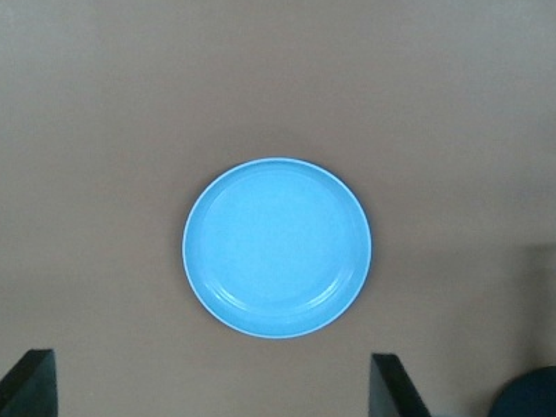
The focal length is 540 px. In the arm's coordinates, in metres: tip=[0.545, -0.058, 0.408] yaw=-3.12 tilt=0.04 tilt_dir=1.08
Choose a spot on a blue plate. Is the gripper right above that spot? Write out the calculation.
Blue plate: pixel (278, 249)
Spot straight below the gripper: (246, 171)
Gap right in the picture ≈ 0.032 m
Gap up in the picture ≈ -0.087 m
Picture right, in the arm's axes = (cos(yaw), sin(yaw)) = (cos(-3.12), sin(-3.12)) = (-1.000, -0.022)
Picture up, in the arm's axes = (-sin(yaw), cos(yaw)) = (0.022, -1.000)
Move = gap right × picture right + gap up × picture up = 0.032 × (-1.000, -0.022) + (-0.087) × (0.022, -1.000) = (-0.034, 0.086) m
Goal = tip + move = (0.545, -0.058) + (-0.034, 0.086) = (0.511, 0.028) m
Distance to move = √((-0.034)² + 0.086²) = 0.092 m
Lined up (within 0.02 m)? 0.092 ≥ 0.02, so no
